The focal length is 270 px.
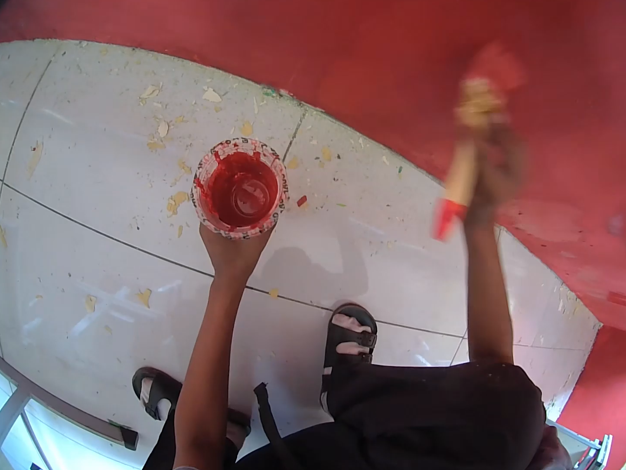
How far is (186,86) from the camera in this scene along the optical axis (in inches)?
14.53

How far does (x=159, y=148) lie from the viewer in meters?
0.370

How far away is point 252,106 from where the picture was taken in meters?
0.406

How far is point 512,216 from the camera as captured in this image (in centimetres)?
50.9

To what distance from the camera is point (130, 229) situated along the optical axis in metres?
0.370

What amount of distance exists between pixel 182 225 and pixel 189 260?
0.058 meters

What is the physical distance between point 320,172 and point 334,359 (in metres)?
0.330

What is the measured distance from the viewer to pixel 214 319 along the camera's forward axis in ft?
0.955

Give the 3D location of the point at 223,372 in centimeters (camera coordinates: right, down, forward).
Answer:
(-11.7, 17.1, 29.4)

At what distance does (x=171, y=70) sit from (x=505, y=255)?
938 millimetres

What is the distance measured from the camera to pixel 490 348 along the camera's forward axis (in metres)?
0.275

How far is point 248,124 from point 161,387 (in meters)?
0.479

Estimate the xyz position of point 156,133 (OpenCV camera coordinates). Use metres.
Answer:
(-0.260, -0.167, 0.363)

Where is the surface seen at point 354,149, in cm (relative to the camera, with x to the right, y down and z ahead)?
(7.3, -15.6, 46.7)

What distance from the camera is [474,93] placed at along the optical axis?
0.593ft

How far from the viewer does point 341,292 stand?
0.767 meters
